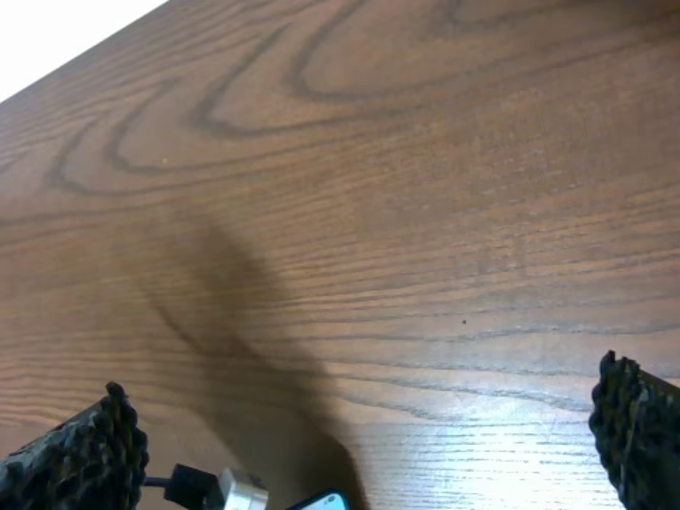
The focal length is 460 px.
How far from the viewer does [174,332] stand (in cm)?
40.0

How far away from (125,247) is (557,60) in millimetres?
372

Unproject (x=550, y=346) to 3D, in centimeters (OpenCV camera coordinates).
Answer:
(12.1, 5.3, 26.1)

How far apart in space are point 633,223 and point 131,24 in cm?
41.2

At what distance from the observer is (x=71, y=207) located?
45.2cm

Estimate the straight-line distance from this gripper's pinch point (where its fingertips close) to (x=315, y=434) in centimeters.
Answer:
26.5

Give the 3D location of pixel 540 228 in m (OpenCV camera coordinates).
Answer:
(0.114, -0.015, 0.259)

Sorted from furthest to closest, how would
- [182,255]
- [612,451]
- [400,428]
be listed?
[182,255] > [400,428] > [612,451]

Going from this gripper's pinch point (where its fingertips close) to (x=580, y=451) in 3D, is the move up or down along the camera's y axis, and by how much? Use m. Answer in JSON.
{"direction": "down", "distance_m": 0.078}

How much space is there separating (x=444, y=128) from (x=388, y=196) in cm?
5.4

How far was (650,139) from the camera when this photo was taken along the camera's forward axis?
0.757 feet

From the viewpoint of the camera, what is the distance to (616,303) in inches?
9.59

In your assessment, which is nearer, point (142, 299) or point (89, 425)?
point (89, 425)

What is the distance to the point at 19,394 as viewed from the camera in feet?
1.710

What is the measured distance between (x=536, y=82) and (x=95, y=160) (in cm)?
38.1

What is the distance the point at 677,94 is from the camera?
224 mm

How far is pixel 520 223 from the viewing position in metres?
0.263

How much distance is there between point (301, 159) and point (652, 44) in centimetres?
21.6

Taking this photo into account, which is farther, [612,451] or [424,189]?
[424,189]

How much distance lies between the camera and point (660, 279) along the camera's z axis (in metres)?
0.234

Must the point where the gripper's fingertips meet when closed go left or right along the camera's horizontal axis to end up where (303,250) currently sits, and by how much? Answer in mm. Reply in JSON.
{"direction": "left", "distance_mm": 28}

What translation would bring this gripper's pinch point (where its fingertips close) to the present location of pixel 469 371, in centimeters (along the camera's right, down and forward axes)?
(7.9, 3.8, 18.9)

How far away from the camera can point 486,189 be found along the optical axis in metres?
0.271

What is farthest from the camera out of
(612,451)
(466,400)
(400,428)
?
(400,428)

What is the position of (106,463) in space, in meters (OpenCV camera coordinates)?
(-0.044, 0.039, 0.087)

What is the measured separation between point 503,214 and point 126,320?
344mm

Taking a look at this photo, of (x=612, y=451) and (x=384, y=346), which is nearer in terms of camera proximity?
(x=612, y=451)
